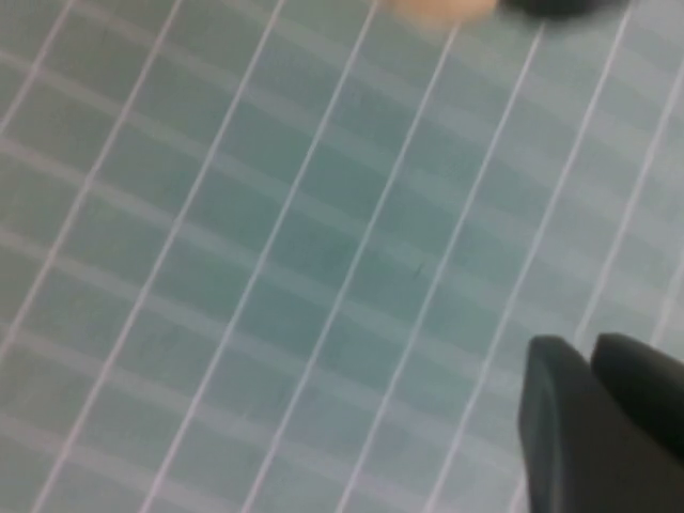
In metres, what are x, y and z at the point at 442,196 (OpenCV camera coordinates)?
(0.064, -0.040, 0.380)

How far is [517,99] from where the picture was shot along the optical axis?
394mm

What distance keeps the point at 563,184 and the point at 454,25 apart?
0.12 meters

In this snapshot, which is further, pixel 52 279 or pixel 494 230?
pixel 494 230

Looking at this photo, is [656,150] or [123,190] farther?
[656,150]

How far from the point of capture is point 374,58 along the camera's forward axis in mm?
376

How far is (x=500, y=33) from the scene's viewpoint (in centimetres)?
39.3

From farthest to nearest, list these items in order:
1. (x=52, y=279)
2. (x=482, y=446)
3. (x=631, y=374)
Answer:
(x=482, y=446) → (x=52, y=279) → (x=631, y=374)

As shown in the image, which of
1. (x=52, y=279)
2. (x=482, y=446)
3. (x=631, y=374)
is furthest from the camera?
(x=482, y=446)

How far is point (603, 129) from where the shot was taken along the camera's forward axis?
1.330ft

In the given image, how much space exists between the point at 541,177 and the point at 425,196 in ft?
0.25

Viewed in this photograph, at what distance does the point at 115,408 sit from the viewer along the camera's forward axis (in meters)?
0.33

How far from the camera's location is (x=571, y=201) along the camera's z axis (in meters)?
0.40

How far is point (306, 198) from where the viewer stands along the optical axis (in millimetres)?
362

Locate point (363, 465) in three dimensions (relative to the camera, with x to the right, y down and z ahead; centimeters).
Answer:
(1.7, 11.2, 35.8)

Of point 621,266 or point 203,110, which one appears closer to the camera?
point 203,110

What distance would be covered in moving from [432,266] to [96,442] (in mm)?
203

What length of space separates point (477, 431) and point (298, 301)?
129 mm

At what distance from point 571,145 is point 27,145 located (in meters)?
0.31

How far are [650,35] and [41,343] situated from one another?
40.5 cm

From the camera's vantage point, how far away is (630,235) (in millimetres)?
406

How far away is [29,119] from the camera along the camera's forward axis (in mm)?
333

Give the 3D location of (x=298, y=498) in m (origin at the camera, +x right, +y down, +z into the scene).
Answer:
(-0.019, 0.126, 0.349)
